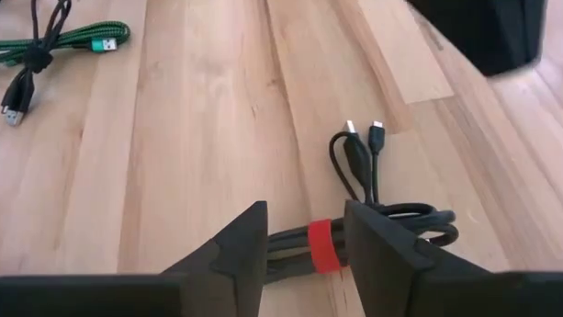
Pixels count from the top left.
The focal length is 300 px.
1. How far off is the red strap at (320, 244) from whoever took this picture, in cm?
about 16.4 centimeters
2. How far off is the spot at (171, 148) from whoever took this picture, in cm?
about 24.5 centimeters
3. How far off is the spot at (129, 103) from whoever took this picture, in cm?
about 27.5 centimeters
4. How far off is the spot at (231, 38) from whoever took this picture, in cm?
about 30.4 centimeters
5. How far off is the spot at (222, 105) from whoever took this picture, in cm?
about 26.2 centimeters
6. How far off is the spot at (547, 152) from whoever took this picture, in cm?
about 21.1 centimeters
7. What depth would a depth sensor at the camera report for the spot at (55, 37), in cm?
about 29.9 centimeters
